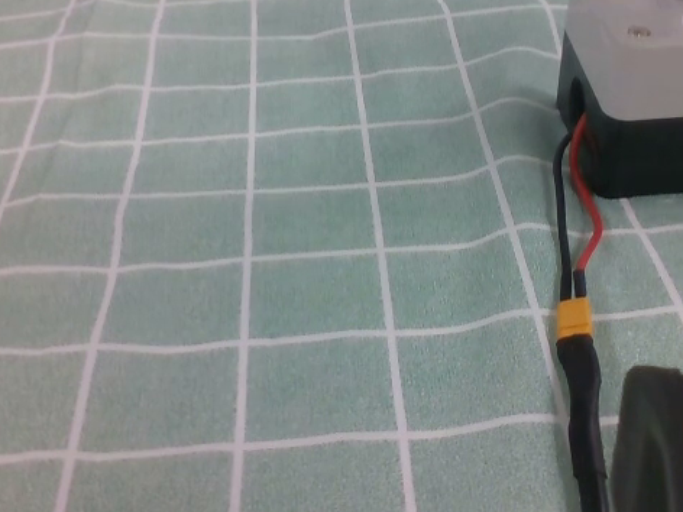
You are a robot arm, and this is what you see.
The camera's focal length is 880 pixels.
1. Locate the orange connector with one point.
(x=570, y=321)
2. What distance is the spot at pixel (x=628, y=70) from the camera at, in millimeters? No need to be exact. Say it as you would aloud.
Two hundred ninety-eight millimetres
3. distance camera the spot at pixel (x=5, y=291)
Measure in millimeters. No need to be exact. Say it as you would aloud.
Three hundred forty-one millimetres
